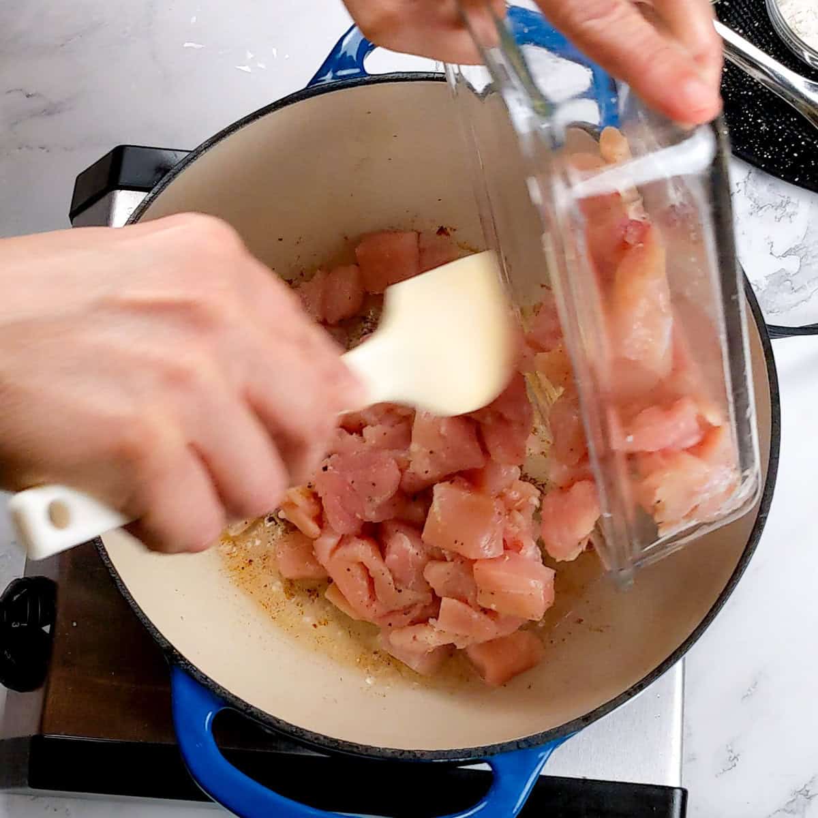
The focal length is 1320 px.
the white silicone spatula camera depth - 0.518 m
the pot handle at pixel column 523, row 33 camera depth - 0.507 m
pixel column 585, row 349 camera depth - 0.469 m
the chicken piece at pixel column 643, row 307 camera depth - 0.464 m
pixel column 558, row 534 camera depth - 0.557 m
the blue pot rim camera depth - 0.530 m
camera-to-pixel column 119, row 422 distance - 0.427 m
